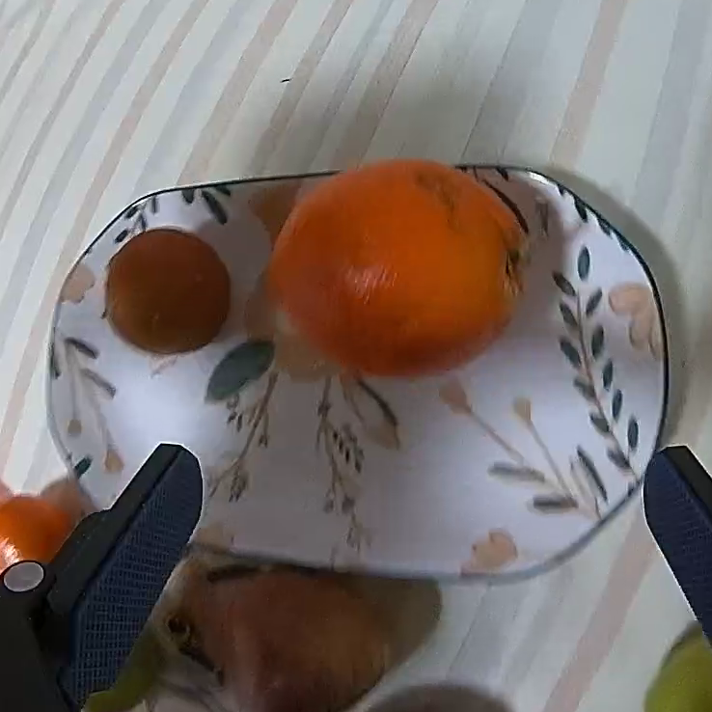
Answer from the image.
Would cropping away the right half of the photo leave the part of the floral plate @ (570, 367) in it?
No.
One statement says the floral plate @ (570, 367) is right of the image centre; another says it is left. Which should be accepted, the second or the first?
The first.
